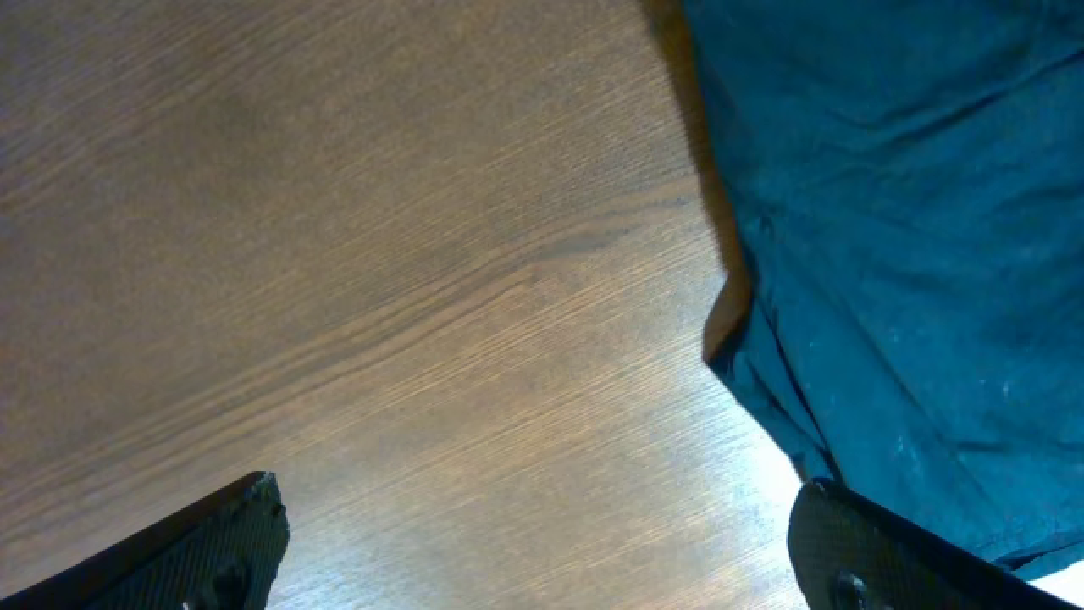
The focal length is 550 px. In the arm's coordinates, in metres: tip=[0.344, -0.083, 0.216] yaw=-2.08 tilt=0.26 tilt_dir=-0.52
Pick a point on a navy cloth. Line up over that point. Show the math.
Navy cloth: at (893, 107)
Spot straight below the gripper: (538, 297)
Offset right in the image ≈ 0.171 m
Offset up in the image ≈ 0.101 m
Image right, in the arm's axes = (cos(yaw), sin(yaw)) = (cos(-2.08), sin(-2.08)) = (-0.487, -0.873)
Image up, in the arm's axes = (-sin(yaw), cos(yaw)) = (0.873, -0.487)
Move = offset right * image right + offset up * image up = 0.171 * (-0.487, -0.873) + 0.101 * (0.873, -0.487) = (0.005, -0.198) m
New position = tip + move = (0.344, -0.083) + (0.005, -0.198) = (0.349, -0.281) m
Length of the move = sqrt(0.005^2 + (-0.198)^2) = 0.198 m
Lined up already (within 0.02 m)? 0.198 >= 0.02, so no
